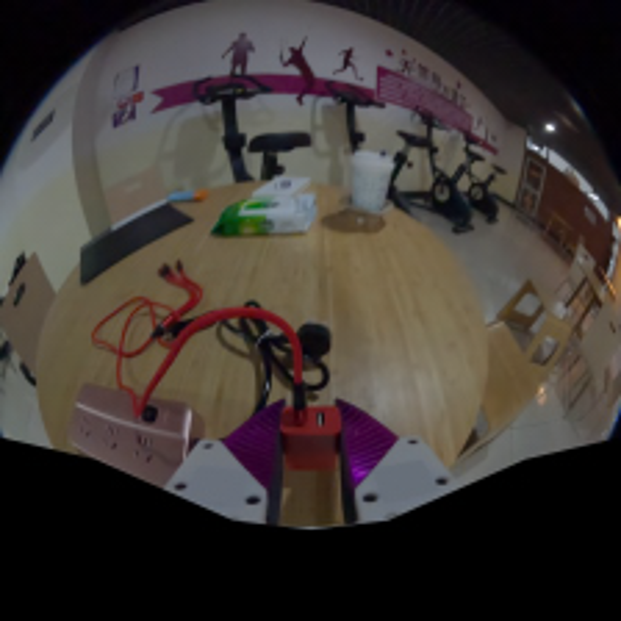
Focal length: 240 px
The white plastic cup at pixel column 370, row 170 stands 147 millimeters high.
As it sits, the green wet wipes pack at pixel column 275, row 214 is 44 millimeters tall.
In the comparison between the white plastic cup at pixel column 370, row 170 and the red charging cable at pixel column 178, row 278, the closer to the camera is the red charging cable.
